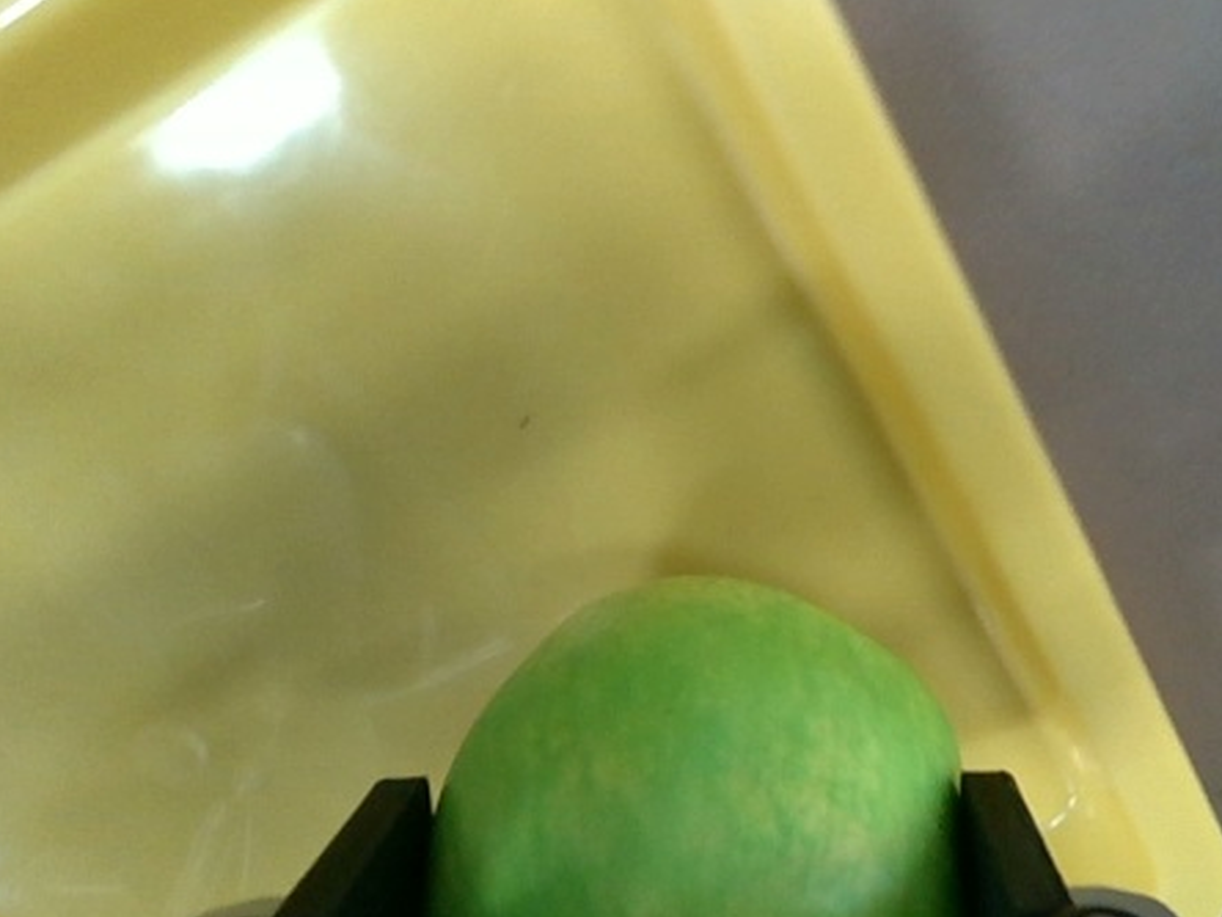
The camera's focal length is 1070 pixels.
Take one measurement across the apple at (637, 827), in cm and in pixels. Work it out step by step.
Actual size ~ 6.9 cm
Edge pixels: (436, 827), (961, 827)
Size in pixels = 961 - 436 = 525 px
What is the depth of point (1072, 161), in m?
0.172
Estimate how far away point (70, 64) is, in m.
0.147
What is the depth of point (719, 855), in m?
0.123
